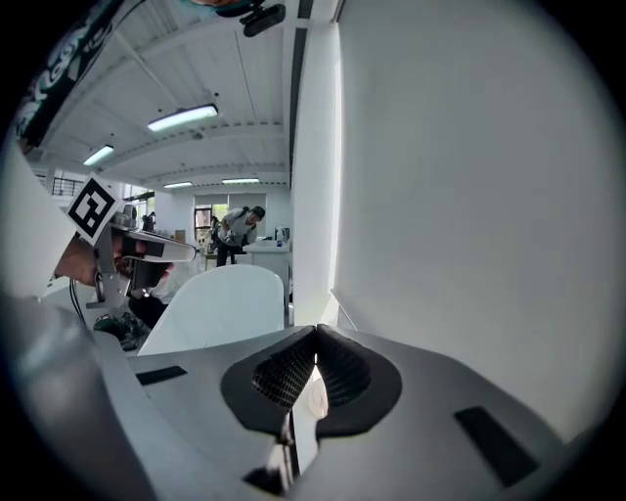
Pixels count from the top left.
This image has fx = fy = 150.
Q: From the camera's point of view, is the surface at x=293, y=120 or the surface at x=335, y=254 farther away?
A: That's the surface at x=293, y=120.
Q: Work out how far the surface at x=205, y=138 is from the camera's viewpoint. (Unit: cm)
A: I'd say 228.7 cm.
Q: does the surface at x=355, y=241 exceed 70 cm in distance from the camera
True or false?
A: false
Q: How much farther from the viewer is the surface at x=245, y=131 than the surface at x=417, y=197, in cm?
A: Looks like 217.1 cm.
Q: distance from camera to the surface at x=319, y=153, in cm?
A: Estimated at 54.9 cm.
